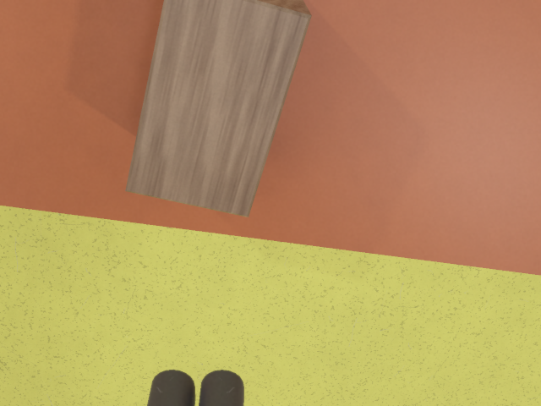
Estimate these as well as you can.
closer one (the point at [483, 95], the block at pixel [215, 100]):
block at pixel [215, 100]
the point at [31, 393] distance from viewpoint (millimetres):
386
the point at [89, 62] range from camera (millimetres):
289
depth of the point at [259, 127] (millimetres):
251
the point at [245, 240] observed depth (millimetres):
343
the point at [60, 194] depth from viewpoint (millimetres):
320
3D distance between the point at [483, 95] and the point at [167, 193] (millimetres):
162
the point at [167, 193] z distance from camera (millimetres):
263
